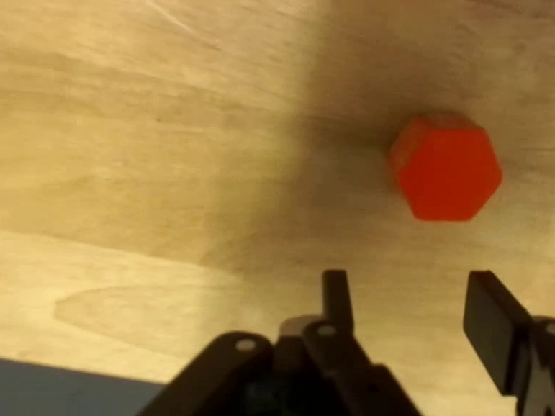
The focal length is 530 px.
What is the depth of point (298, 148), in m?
0.21
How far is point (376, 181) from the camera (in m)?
0.22
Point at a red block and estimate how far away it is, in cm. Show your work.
Location: (452, 175)
Edges: (423, 114), (466, 220)
Apparent size = sqrt((466 - 423)^2 + (220 - 114)^2) = 114 px
Physical size: about 4.2 cm
Depth = focal length * physical size / apparent size = 530 * 4.2 / 114 = 19.5 cm
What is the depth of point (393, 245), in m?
0.23
